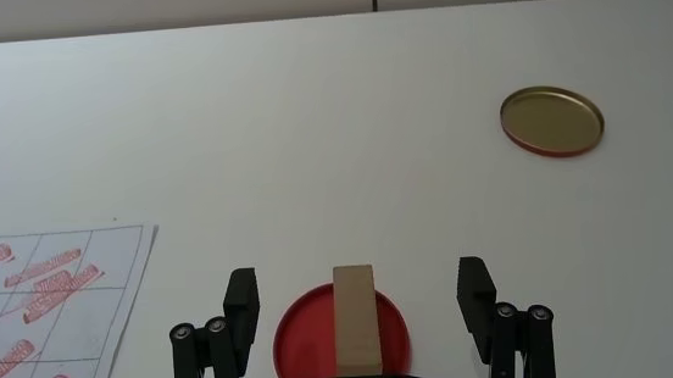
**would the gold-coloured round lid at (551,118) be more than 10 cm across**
No

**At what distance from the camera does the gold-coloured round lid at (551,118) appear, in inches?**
About 12.4 in

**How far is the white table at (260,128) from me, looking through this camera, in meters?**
About 0.338 m

